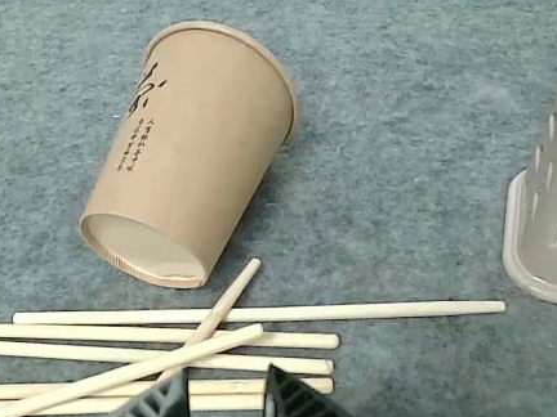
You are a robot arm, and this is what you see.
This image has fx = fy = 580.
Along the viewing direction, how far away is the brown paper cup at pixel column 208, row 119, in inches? 8.1
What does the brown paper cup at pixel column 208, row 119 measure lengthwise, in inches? 3.9
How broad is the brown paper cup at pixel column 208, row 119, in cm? 5.5
